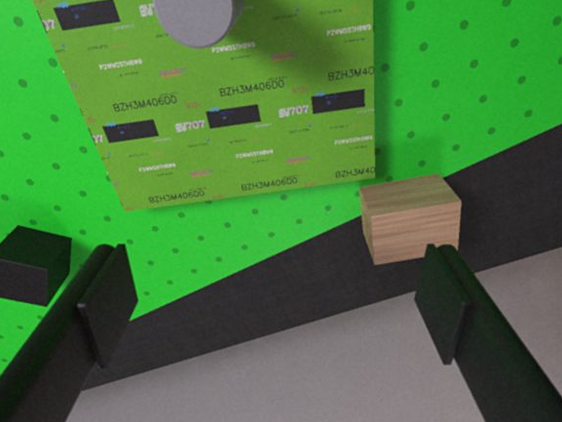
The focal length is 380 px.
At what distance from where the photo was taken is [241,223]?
0.24 metres

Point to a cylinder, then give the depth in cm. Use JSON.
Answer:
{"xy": [198, 0], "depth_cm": 11.7}

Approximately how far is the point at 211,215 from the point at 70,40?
11.4 cm

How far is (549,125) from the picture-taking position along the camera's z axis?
209 millimetres

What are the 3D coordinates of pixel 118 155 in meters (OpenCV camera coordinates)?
(-0.085, -0.029, 0.200)

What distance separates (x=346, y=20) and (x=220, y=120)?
0.244 feet

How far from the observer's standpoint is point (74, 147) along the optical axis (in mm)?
212

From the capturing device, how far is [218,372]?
2.138ft

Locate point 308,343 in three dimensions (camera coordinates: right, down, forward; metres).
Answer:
(0.046, 0.221, 0.627)

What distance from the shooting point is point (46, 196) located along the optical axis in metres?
0.23

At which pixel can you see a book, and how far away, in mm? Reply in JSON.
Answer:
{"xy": [226, 94], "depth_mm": 184}

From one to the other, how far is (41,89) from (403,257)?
212mm

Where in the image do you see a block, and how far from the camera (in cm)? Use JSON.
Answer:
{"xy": [409, 217], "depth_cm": 20.1}

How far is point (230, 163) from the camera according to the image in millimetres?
203

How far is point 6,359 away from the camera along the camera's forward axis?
0.30 m

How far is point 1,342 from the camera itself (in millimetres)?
294

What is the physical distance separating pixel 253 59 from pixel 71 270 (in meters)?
0.19
